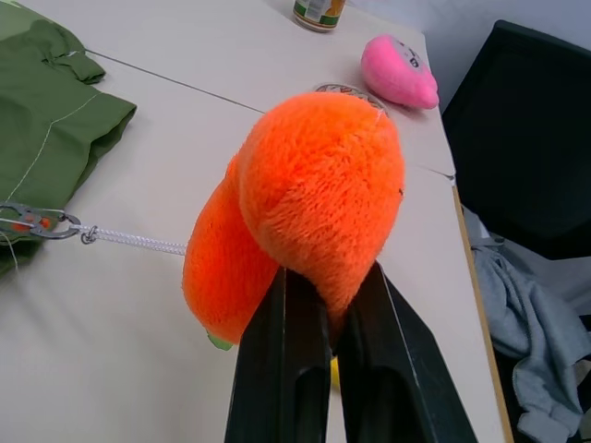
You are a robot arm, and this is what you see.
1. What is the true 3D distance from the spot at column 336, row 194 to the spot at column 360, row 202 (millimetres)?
5
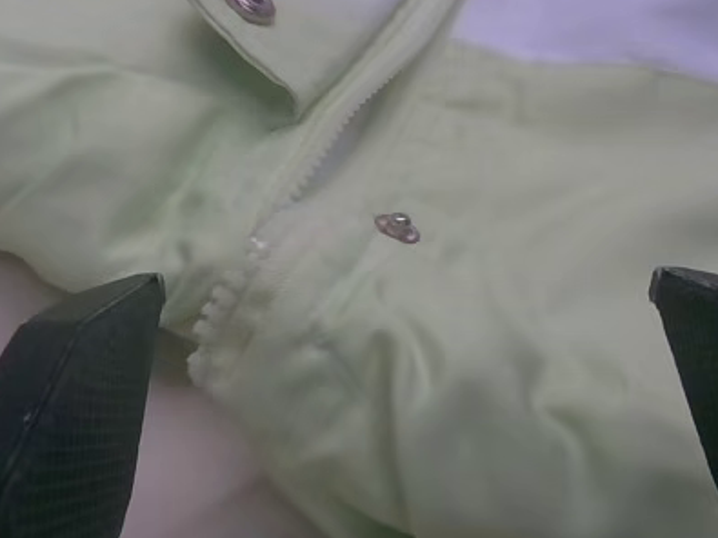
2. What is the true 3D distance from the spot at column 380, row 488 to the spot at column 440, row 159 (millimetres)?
76
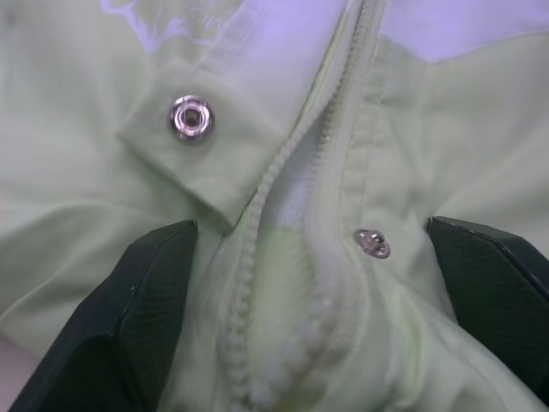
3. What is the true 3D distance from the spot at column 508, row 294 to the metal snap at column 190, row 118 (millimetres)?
85
